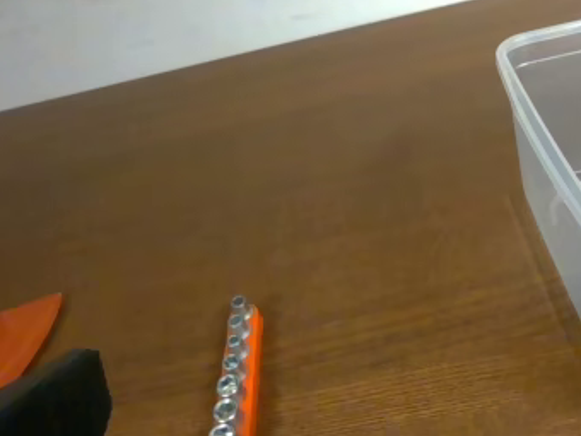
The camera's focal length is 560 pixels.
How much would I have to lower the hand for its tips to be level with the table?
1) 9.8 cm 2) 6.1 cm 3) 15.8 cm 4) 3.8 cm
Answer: 3) 15.8 cm
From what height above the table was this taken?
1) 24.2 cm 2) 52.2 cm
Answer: 1) 24.2 cm
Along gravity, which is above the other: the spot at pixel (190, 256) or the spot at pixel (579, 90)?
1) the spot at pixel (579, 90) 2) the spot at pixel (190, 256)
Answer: 1) the spot at pixel (579, 90)
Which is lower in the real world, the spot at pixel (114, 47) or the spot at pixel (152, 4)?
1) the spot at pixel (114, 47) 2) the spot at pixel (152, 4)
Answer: 1) the spot at pixel (114, 47)
